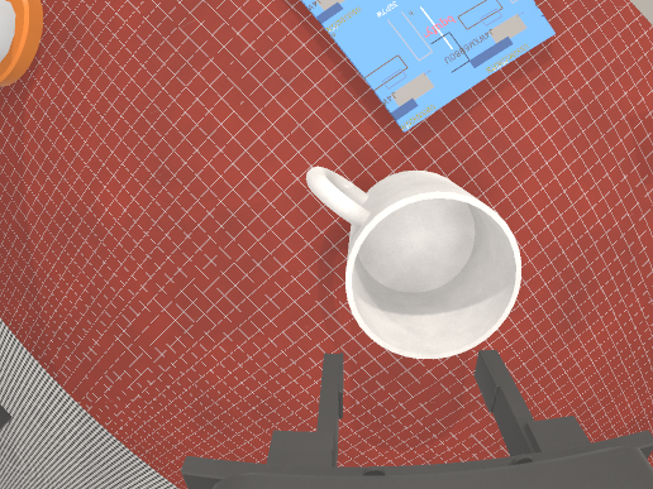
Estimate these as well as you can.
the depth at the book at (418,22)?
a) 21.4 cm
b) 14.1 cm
a
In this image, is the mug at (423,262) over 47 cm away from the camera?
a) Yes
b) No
b
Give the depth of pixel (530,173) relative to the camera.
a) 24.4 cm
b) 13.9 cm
a
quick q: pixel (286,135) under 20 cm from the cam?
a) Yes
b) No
b
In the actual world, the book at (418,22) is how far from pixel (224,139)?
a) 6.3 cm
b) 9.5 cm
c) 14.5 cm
c
